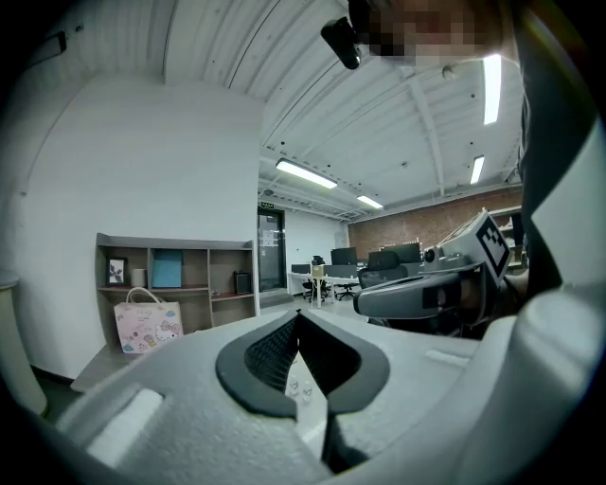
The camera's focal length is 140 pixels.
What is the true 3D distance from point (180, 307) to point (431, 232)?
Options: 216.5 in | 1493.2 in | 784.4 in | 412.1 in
216.5 in
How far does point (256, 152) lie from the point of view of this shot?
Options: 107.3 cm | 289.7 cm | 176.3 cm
107.3 cm
